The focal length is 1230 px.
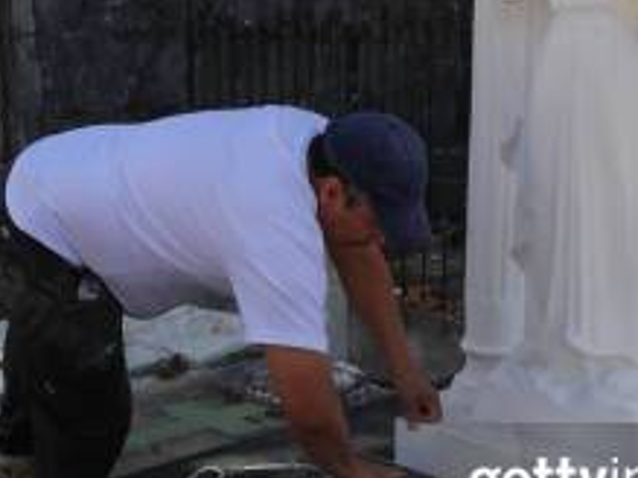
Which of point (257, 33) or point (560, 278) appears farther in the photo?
point (257, 33)

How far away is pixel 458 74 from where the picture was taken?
29.1ft

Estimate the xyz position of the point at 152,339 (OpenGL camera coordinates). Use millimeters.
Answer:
(-702, -425, -5169)

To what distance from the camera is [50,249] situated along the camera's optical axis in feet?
10.5

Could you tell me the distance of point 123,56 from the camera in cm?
716

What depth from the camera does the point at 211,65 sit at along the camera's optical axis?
7379 mm

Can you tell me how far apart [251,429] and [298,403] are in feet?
4.67

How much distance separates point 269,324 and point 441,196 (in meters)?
5.75

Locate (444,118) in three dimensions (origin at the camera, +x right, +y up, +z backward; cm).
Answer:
(89, 86, -891)

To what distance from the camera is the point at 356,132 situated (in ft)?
8.84

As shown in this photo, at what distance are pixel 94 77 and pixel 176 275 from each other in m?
4.16

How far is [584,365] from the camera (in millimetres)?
3001

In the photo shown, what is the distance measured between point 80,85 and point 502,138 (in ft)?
14.2

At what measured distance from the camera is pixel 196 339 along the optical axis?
16.8 feet

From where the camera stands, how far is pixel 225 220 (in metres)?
2.72

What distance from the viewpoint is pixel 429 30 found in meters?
8.42

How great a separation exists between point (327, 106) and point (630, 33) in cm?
522

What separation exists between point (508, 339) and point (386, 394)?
82cm

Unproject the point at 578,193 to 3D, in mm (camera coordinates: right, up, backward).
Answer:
(596, 102, -2883)
